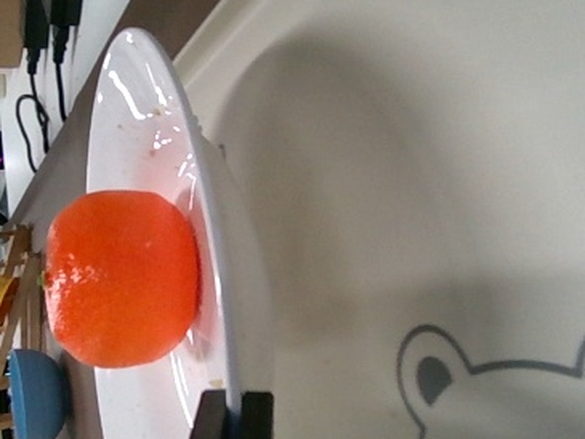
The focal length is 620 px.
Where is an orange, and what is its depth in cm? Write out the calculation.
Location: (122, 257)
Edge pixels: (121, 191), (121, 366)
Size in the image = 366 - 191 = 175 px
Actual size ~ 6.8 cm
Distance from the camera = focal length * actual size / size in the image = 620 * 6.8 / 175 = 24.1 cm
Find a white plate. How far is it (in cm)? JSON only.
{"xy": [146, 144], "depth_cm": 27.3}
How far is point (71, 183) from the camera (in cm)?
65.6
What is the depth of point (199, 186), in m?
0.160
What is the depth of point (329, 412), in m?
0.240
